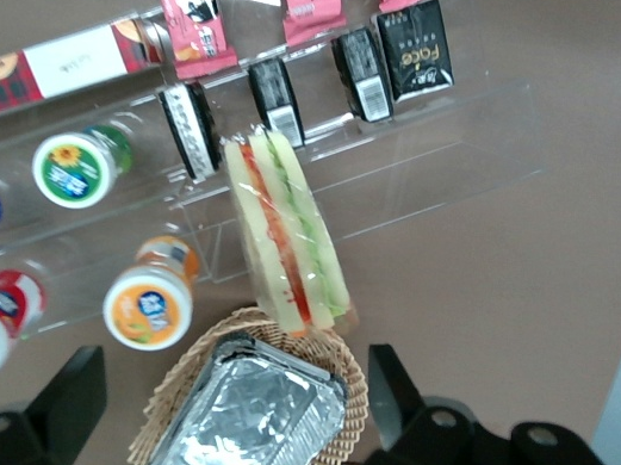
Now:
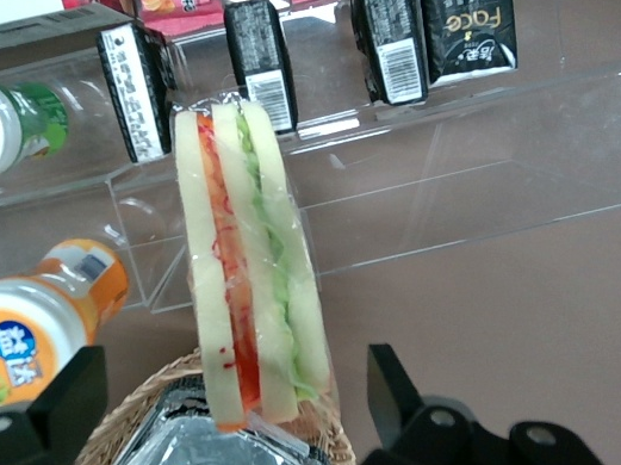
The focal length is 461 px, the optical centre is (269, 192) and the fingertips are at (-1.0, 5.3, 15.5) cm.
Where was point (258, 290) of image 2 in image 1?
[300, 255]
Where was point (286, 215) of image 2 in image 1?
[310, 207]
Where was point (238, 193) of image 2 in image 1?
[277, 196]
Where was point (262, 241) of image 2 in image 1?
[298, 225]
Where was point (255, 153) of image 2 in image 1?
[283, 167]
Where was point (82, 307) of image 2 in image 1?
[184, 280]
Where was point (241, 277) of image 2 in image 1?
[288, 249]
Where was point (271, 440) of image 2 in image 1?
[301, 371]
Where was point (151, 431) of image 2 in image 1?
[210, 375]
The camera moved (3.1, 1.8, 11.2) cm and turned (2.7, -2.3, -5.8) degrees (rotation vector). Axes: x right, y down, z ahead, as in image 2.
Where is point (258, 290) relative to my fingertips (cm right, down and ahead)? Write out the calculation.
Match in image 1: (300, 255)
Lens distortion: small
With the camera's turn undone = (300, 255) rotated by (-2.7, 2.3, 5.8) degrees = (311, 281)
Disparity in x = 311 - 258 = 53 px
Pixels from centre = 311 - 269 = 42 px
Depth = (focal length * move right - pixels from centre * move ahead) / disparity = (461 * 3.1 - 42 * 11.2) / 53 = (1429.1 - 470.4) / 53 = 958.7 / 53 = 18.1 cm
Right of the camera = (x - centre x) * depth / focal length = (258 - 269) * 18.1 / 461 = -0.4 cm
Down from the camera = (y - centre y) * depth / focal length = (290 - 192) * 18.1 / 461 = 3.8 cm
From the fingertips = (right, down, depth) - fingertips = (-0.4, 3.8, 18.1) - (-1.0, 5.3, 15.5) = (0.6, -1.5, 2.6) cm
Between the fingers? no
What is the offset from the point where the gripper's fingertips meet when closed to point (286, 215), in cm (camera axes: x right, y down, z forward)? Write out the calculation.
Match in image 1: (310, 207)
Lens distortion: small
With the camera's turn undone = (310, 207) rotated by (-2.7, 2.3, 5.8) degrees = (326, 234)
Disparity in x = 326 - 286 = 40 px
Pixels from centre = 326 - 269 = 57 px
Depth = (focal length * move right - pixels from centre * move ahead) / disparity = (461 * 3.1 - 57 * 11.2) / 40 = (1429.1 - 638.4) / 40 = 790.7 / 40 = 19.8 cm
Right of the camera = (x - centre x) * depth / focal length = (286 - 269) * 19.8 / 461 = 0.7 cm
Down from the camera = (y - centre y) * depth / focal length = (215 - 192) * 19.8 / 461 = 1.0 cm
From the fingertips = (right, down, depth) - fingertips = (0.7, 1.0, 19.8) - (-1.0, 5.3, 15.5) = (1.7, -4.3, 4.3) cm
Between the fingers? no
